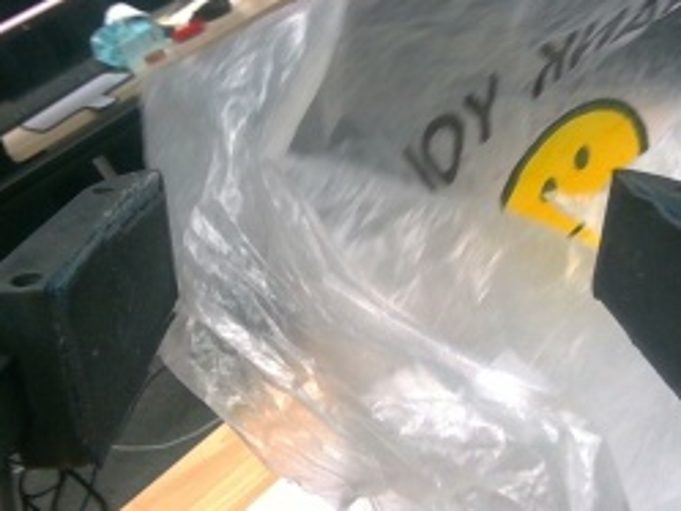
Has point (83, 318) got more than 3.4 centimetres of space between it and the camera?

yes

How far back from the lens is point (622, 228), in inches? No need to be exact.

approximately 4 inches

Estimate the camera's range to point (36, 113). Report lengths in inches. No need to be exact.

approximately 45 inches

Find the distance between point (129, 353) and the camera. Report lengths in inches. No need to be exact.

approximately 4 inches

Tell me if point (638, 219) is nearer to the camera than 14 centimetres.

yes

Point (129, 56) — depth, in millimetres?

approximately 1181 millimetres

